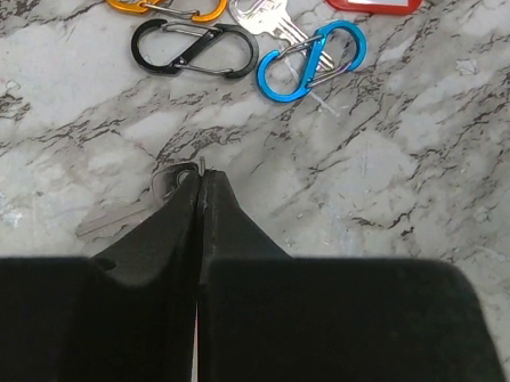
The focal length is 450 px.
The width of the blue S-shaped carabiner seen at x=316, y=45 is 1.9 centimeters.
The distance from the camera to the blue S-shaped carabiner seen at x=316, y=45 is 18.8 centimeters.
